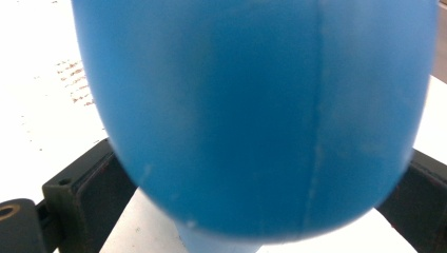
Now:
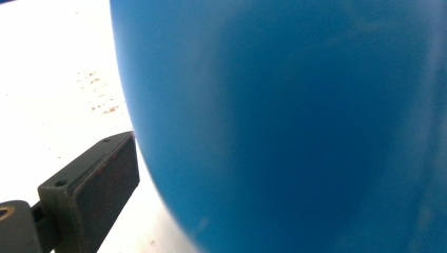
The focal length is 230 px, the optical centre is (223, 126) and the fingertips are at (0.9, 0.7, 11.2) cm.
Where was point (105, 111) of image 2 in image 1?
[88, 102]
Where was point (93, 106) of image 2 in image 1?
[75, 98]
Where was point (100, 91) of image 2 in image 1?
[82, 82]
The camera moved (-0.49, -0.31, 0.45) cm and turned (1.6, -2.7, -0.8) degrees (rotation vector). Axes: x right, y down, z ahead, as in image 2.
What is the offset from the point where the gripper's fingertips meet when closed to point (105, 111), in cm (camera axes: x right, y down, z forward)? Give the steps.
Match in image 1: (88, 102)
Lens distortion: small
Without the rotation = (88, 102) rotated by (-1.6, 2.7, 0.8) degrees = (103, 107)
Shift in y = 107 - 111 = -4 px, too small to triangulate
Depth ≈ 21.1 cm
Right of the camera = (x - centre x) · depth / focal length = (105 - 223) · 21.1 / 230 = -10.8 cm
Down from the camera = (y - centre y) · depth / focal length = (111 - 126) · 21.1 / 230 = -1.4 cm
Offset = (right, down, depth) - fingertips = (-10.8, -1.4, 21.1) - (0.9, 0.7, 11.2) = (-11.7, -2.1, 9.9) cm
Would the fingertips close on that exact spot? no
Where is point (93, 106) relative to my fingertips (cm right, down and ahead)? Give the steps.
Match in image 1: (75, 98)
Lens distortion: small
Without the rotation = (75, 98) rotated by (-1.6, 2.7, 0.8) degrees = (91, 103)
Shift in y = 103 - 106 = -3 px, too small to triangulate
Depth ≈ 21.4 cm
Right of the camera = (x - centre x) · depth / focal length = (93 - 223) · 21.4 / 230 = -12.1 cm
Down from the camera = (y - centre y) · depth / focal length = (106 - 126) · 21.4 / 230 = -1.9 cm
Offset = (right, down, depth) - fingertips = (-12.1, -1.9, 21.4) - (0.9, 0.7, 11.2) = (-13.0, -2.6, 10.2) cm
Would the fingertips close on that exact spot? no
